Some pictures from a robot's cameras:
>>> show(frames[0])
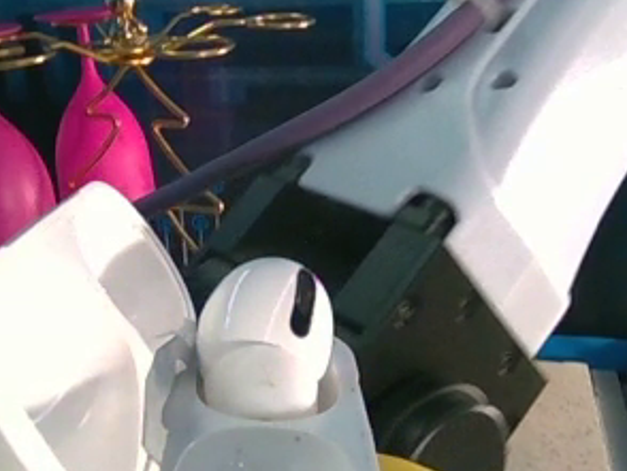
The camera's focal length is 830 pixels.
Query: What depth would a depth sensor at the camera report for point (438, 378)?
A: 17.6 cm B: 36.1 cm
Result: A
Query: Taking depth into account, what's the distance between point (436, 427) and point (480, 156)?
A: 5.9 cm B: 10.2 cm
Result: A
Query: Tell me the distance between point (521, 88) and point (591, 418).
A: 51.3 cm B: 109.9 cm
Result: A
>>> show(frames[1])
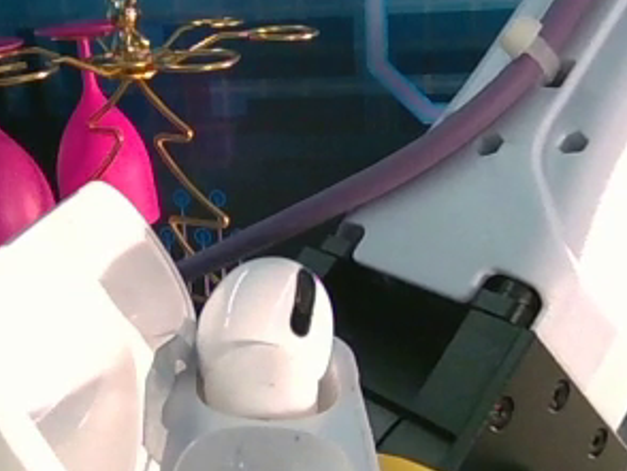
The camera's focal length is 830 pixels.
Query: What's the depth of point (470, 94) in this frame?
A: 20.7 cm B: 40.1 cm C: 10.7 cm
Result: A
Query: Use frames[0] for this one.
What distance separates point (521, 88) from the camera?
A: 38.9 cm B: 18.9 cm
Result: B
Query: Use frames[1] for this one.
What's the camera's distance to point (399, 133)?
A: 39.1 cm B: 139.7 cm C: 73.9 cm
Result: C
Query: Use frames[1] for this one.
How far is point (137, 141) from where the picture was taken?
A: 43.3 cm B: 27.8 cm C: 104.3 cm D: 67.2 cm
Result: D
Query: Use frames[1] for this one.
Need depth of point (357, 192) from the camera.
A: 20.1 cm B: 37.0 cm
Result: A
